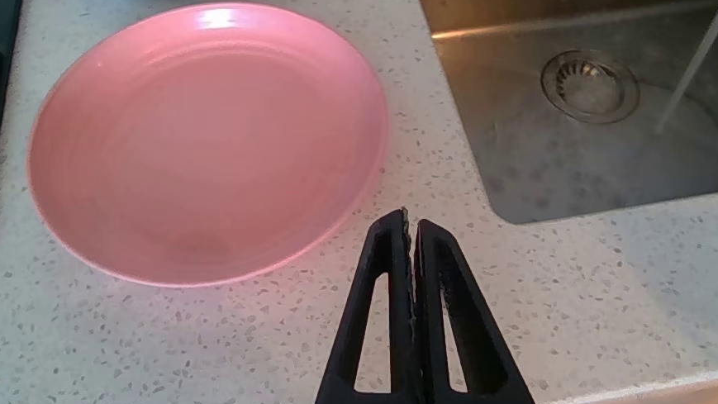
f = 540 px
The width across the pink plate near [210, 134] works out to 8.1 inches.
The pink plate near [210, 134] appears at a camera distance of 13.6 inches.
